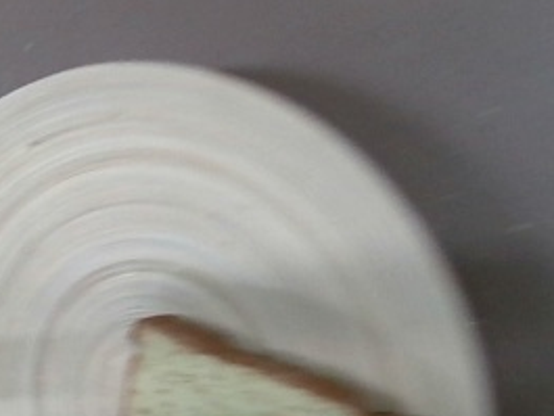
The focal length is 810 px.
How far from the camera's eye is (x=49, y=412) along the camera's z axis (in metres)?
0.383

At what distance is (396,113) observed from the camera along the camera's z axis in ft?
1.081

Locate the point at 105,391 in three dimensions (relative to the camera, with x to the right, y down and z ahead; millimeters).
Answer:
(-82, 88, 375)

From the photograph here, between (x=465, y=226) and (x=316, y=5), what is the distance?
10.8 cm

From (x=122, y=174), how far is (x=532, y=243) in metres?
0.171

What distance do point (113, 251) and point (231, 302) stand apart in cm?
6.0

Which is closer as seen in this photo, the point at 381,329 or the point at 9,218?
the point at 381,329

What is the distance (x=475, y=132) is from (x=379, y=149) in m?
0.037

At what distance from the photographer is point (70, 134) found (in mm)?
357

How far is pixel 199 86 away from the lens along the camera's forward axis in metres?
0.331

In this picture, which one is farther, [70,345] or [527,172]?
[70,345]

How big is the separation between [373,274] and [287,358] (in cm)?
5.7

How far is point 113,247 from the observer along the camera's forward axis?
36.6cm

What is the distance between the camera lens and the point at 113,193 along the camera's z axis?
0.359m

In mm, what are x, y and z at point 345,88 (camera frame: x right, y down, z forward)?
(27, -48, 337)

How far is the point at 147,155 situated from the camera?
349 millimetres

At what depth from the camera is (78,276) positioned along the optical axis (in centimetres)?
37.4

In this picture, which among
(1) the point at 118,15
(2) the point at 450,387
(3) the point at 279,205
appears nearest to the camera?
(2) the point at 450,387

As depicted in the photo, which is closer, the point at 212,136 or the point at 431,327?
the point at 431,327

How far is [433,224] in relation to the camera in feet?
1.070

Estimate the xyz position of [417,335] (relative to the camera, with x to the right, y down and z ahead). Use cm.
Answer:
(5.2, 4.8, 30.7)

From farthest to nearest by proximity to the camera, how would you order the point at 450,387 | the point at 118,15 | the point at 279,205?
the point at 118,15, the point at 279,205, the point at 450,387
